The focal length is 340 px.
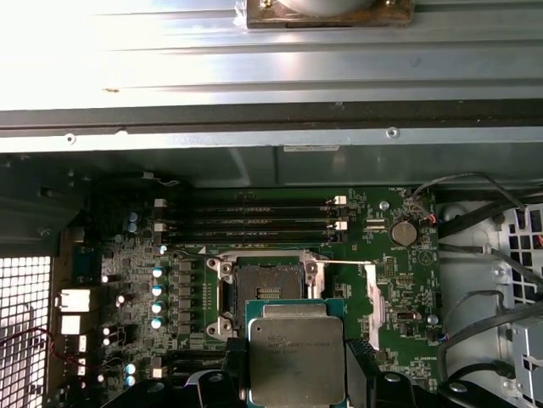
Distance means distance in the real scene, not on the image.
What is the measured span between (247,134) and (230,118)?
0.033ft

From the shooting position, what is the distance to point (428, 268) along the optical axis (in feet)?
0.92

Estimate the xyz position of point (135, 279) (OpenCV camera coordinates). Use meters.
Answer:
(-0.117, 0.060, 0.286)

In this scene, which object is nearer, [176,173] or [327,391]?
[327,391]

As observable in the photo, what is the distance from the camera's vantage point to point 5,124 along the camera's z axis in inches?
5.70

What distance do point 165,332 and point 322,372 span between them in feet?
0.61

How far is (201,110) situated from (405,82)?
0.24 metres

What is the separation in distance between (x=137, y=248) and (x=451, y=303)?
0.28 m

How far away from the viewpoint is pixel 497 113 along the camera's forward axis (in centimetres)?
13.8

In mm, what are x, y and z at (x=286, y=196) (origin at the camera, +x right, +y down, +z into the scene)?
(13, -10, 287)

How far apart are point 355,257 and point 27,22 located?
15.29 inches

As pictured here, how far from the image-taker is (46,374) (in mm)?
243

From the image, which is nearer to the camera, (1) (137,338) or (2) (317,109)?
(2) (317,109)

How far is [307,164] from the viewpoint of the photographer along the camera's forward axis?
218mm

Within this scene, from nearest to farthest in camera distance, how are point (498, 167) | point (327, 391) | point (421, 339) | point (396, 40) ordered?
point (327, 391) → point (498, 167) → point (421, 339) → point (396, 40)

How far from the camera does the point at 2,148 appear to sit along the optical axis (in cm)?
14.5

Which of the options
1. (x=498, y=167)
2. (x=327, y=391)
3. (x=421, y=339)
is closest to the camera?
(x=327, y=391)

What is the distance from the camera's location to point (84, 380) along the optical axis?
0.879 feet

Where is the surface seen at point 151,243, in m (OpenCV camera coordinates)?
(-0.103, 0.030, 0.288)

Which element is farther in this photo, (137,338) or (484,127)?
(137,338)

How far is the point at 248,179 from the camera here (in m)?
0.26

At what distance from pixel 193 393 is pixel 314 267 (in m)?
0.19

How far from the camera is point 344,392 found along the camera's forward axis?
13.4cm
